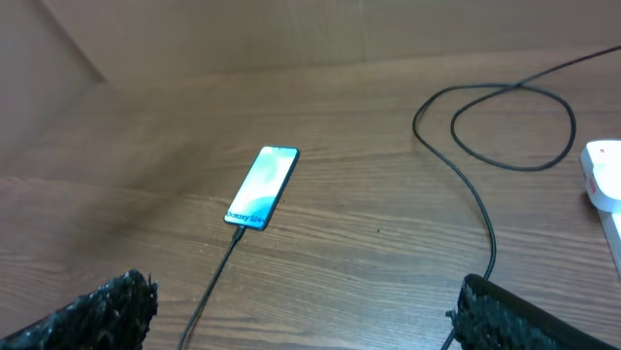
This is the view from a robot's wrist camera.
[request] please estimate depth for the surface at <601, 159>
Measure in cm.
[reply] 36.8 centimeters.
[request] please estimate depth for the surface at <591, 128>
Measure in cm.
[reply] 42.6 centimeters.
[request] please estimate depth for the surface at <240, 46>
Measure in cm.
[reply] 74.2 centimeters.
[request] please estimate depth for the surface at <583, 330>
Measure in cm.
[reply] 29.6 centimeters.
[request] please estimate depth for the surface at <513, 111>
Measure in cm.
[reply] 48.0 centimeters.
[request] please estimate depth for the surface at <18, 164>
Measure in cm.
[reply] 80.2 centimeters.
